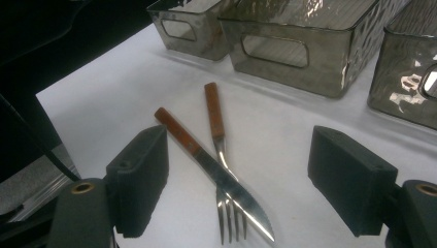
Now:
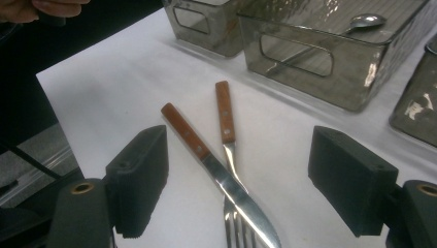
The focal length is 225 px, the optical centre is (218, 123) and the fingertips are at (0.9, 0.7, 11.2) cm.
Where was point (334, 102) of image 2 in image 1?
[316, 91]
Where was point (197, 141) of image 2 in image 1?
[189, 138]
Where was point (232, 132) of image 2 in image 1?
[221, 128]
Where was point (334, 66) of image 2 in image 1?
[310, 57]
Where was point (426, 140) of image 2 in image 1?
[402, 116]
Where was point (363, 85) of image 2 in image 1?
[339, 72]
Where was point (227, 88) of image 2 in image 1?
[215, 88]
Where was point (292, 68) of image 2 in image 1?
[274, 64]
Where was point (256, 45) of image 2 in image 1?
[239, 46]
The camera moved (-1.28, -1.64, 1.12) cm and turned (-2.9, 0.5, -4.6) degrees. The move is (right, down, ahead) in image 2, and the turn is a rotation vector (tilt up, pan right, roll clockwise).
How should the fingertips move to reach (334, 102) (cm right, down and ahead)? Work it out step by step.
Match in image 1: (316, 91)
Lens distortion: small
Corrected for the turn = (316, 91) rotated by (2.9, -0.5, 4.6) degrees = (317, 87)
Shift in x = 317 - 334 = -17 px
Pixels from centre = 317 - 218 = 99 px
Depth = (focal length * move right - pixels from centre * move ahead) / shift = (225 * (-1.28) - 99 * 1.12) / (-17) = (-288 - 110.88) / (-17) = -398.88 / (-17) = 23.5 cm
Right of the camera = (x - centre x) * depth / focal length = (334 - 218) * 23.5 / 225 = 12.1 cm
Down from the camera = (y - centre y) * depth / focal length = (102 - 123) * 23.5 / 225 = -2.2 cm
Offset = (right, down, depth) - fingertips = (12.1, -2.2, 23.5) - (0.9, 0.7, 11.2) = (11.2, -2.9, 12.3) cm
Between the fingers? no
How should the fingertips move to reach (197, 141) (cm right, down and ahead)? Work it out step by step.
Match in image 1: (189, 138)
Lens distortion: small
Corrected for the turn = (189, 138) rotated by (2.9, -0.5, 4.6) degrees = (186, 124)
Shift in y = 124 - 141 = -17 px
Pixels from centre = 124 - 123 = 1 px
Depth = (focal length * move down - pixels from centre * move ahead) / shift = (225 * (-1.64) - 1 * 1.12) / (-17) = (-369 - 1.12) / (-17) = -370.12 / (-17) = 21.8 cm
Right of the camera = (x - centre x) * depth / focal length = (197 - 218) * 21.8 / 225 = -2.0 cm
Down from the camera = (y - centre y) * depth / focal length = (141 - 123) * 21.8 / 225 = 1.7 cm
Offset = (right, down, depth) - fingertips = (-2.0, 1.7, 21.8) - (0.9, 0.7, 11.2) = (-2.9, 1.0, 10.6) cm
Between the fingers? no
